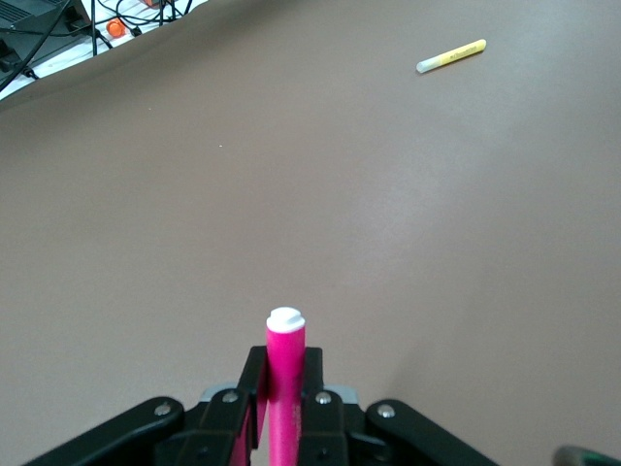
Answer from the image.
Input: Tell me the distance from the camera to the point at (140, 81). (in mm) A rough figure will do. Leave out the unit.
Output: 555
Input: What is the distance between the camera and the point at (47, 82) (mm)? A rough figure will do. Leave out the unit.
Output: 552
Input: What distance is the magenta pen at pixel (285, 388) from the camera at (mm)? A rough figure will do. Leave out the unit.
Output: 145
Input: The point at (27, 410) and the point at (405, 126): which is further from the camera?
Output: point at (405, 126)
